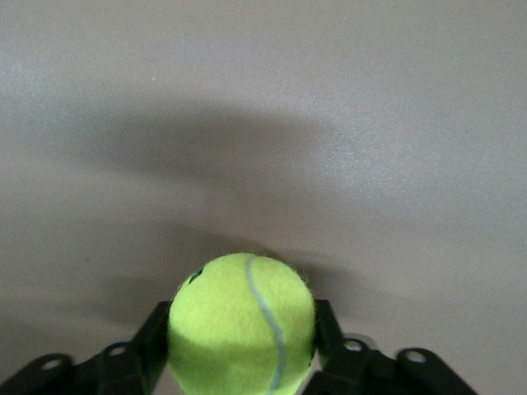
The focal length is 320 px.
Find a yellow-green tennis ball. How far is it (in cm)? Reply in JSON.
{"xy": [242, 317], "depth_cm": 12.0}
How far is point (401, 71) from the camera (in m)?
0.154
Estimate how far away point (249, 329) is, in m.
0.119
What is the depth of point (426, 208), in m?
0.165
